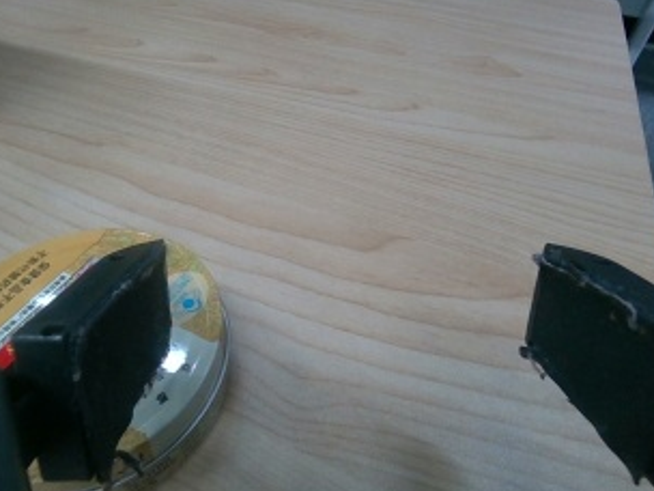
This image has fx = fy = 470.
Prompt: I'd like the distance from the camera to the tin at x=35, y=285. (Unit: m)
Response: 0.117

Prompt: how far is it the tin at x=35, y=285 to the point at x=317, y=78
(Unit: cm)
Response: 18.4

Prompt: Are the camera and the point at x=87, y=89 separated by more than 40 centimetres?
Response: No.

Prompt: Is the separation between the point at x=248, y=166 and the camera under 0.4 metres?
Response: Yes.

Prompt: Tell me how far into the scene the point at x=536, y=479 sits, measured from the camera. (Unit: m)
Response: 0.119

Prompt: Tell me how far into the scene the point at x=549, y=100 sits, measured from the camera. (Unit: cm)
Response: 25.4

